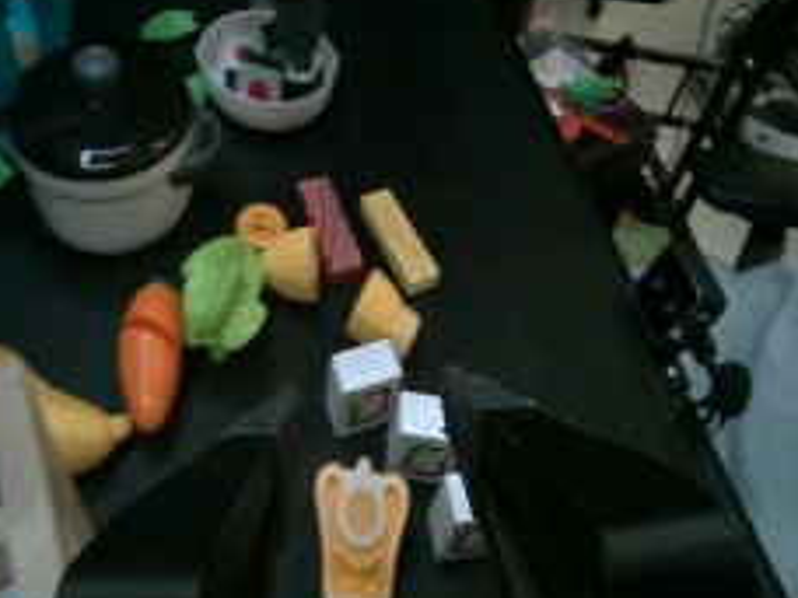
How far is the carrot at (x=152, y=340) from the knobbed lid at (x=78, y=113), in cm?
approx. 11.9 cm
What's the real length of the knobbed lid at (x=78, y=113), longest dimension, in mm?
approx. 107 mm
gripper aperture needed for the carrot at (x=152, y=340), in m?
approx. 0.032 m
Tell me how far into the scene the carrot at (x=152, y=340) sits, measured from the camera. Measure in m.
approx. 0.307 m
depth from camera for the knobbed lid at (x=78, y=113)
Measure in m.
approx. 0.331 m
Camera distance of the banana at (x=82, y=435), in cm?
approx. 27.6 cm
